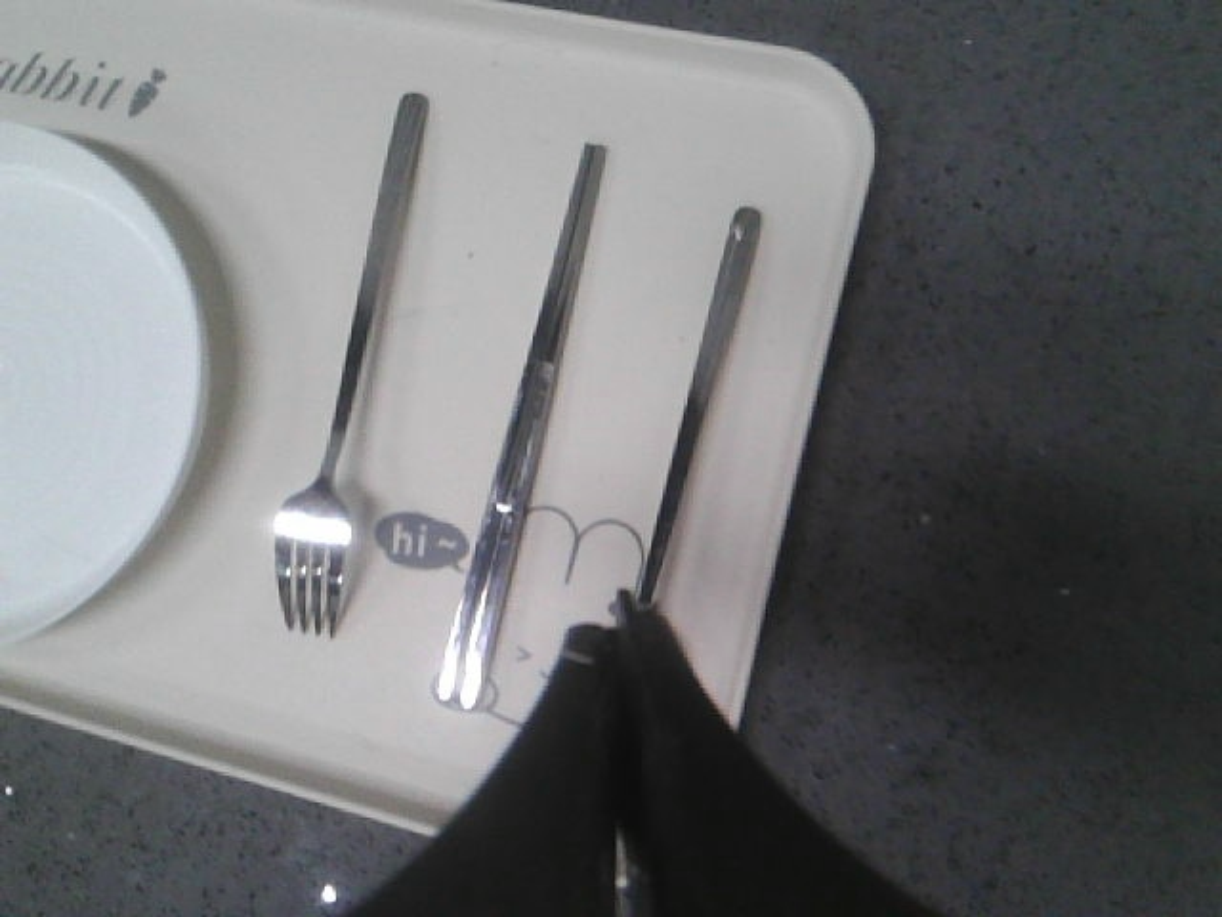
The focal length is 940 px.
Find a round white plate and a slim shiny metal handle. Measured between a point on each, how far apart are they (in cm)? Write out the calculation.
Round white plate: at (100, 316), depth ≈ 32.9 cm
Slim shiny metal handle: at (478, 619), depth ≈ 30.4 cm
Difference in the image plane ≈ 16.8 cm
Depth difference = 32.9 - 30.4 = 2.5 cm
Distance = √(difference in the image plane² + depth difference²) = √(16.8² + 2.5²) = 17.0 cm
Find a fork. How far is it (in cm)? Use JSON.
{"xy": [312, 526], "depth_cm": 30.0}
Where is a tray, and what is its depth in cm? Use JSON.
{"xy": [243, 113], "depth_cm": 33.3}
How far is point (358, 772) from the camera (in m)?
0.302
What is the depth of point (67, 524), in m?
0.323
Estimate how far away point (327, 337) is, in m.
0.321
